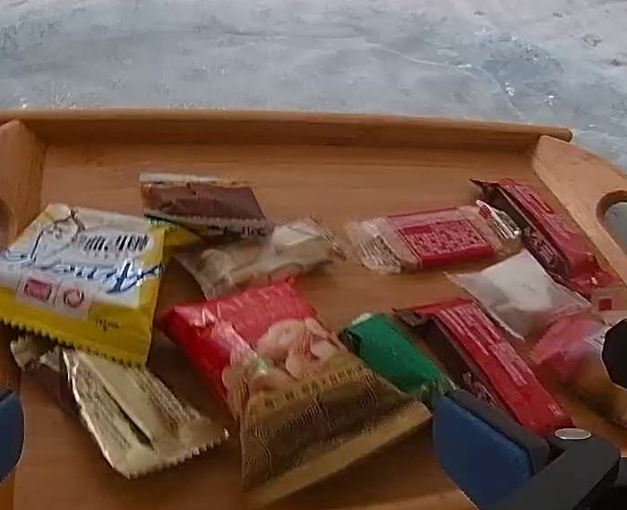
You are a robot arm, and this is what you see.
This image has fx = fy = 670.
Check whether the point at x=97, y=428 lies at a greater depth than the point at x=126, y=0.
no
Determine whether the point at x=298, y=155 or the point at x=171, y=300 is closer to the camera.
point at x=171, y=300
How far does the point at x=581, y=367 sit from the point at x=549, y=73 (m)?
0.314
